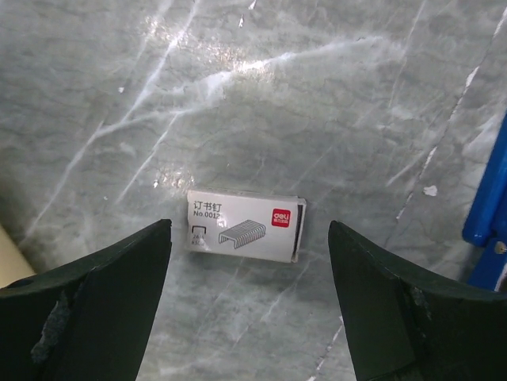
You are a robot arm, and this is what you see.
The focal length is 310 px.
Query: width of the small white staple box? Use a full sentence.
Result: The real width of the small white staple box is roughly 0.031 m.
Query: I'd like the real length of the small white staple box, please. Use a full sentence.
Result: Based on the photo, the length of the small white staple box is estimated at 0.056 m.
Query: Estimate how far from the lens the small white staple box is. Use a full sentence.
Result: The distance from the camera to the small white staple box comes out to 0.151 m.
